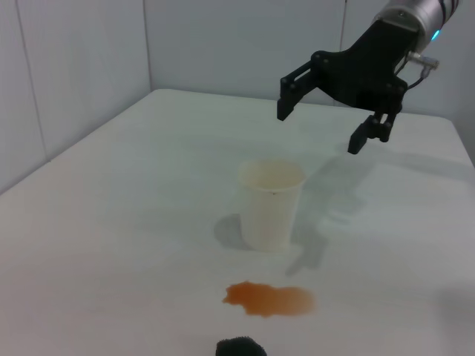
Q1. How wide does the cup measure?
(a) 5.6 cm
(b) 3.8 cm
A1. a

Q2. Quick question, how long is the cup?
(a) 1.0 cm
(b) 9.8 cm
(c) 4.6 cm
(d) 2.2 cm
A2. b

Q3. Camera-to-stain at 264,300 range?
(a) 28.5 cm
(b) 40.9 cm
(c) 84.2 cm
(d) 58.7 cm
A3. b

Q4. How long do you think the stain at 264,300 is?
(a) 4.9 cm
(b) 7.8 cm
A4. b

